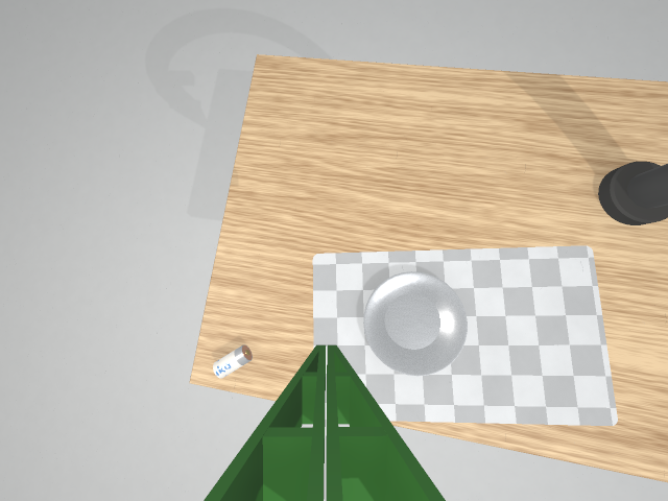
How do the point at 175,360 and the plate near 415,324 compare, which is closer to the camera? The plate near 415,324
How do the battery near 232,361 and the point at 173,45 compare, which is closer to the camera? The battery near 232,361
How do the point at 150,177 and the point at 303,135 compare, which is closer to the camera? The point at 303,135
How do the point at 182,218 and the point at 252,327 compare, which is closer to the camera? The point at 252,327
